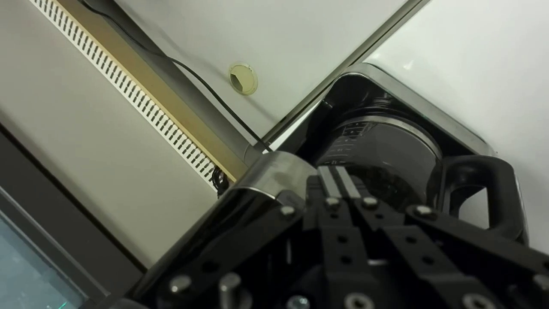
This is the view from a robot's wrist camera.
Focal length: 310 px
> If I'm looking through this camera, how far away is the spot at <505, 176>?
Roughly 280mm.
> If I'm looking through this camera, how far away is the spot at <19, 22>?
Roughly 622mm.
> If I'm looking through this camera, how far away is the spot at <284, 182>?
Roughly 186mm.
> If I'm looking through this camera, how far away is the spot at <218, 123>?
Roughly 682mm.
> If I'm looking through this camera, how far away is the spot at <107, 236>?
Roughly 549mm.
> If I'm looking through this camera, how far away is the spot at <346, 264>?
Roughly 87mm.
